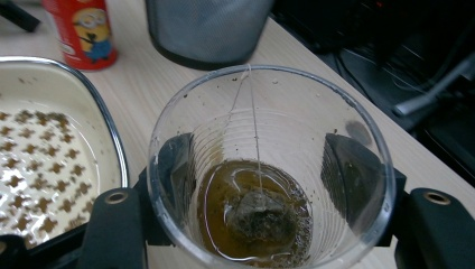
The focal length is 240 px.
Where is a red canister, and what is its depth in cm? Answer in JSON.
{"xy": [77, 16], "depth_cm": 27.1}
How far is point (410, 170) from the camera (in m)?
0.346
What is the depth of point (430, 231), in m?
0.053
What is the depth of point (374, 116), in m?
0.407
